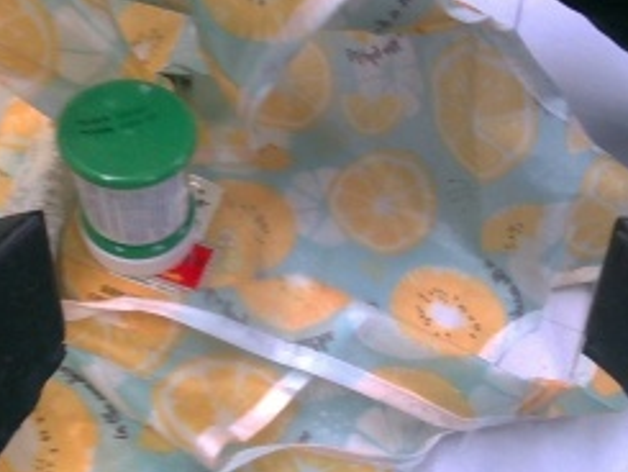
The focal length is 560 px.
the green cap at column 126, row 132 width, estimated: 4cm
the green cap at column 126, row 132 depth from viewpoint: 16cm
